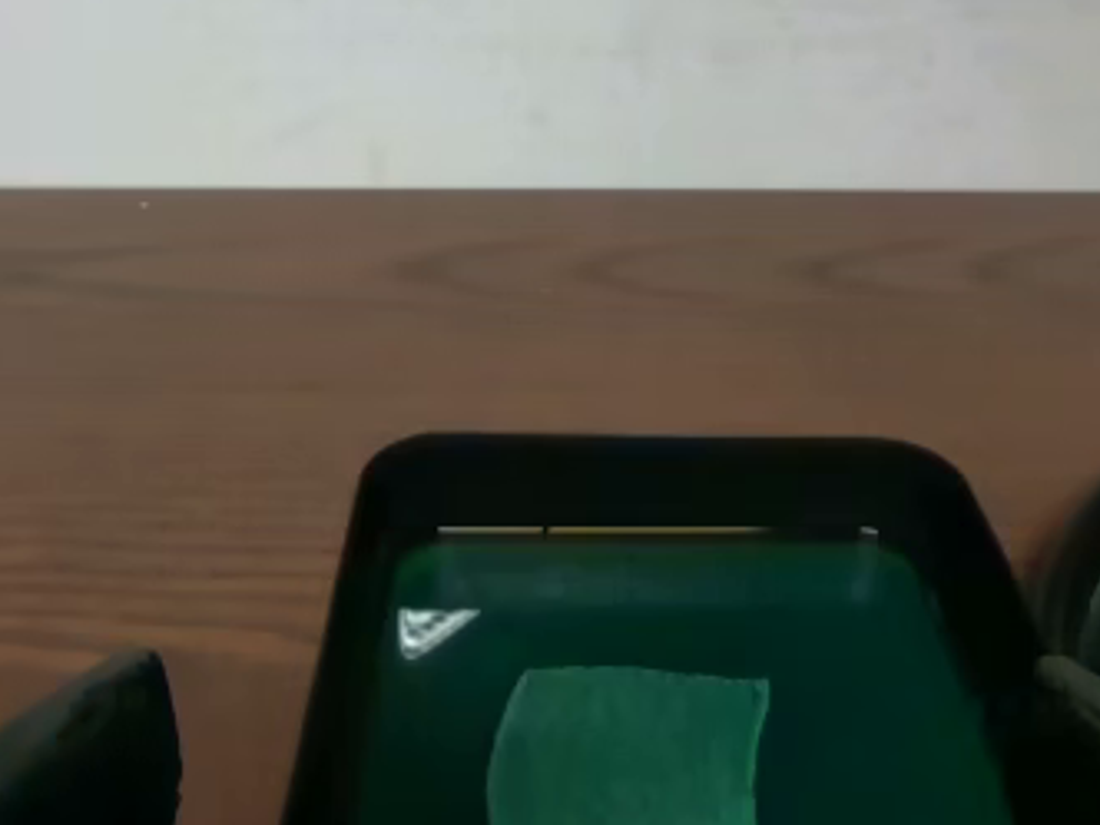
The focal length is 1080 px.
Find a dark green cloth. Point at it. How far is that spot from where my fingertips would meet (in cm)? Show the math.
Where the fingertips would meet: pixel (584, 711), depth ≈ 9.5 cm
Dark green cloth: pixel (621, 793), depth ≈ 24.8 cm
Forward = object depth − fingertip depth = 24.8 − 9.5 = 15.3 cm
Right of the fingertips ≈ 0.7 cm
Down from the fingertips ≈ 7.3 cm
Straight-line distance = √(forward² + right² + down²) = √(15.3² + 0.7² + 7.3²) = 17.0 cm
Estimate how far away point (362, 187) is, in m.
0.610
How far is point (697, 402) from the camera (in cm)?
44.0
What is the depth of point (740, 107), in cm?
60.3
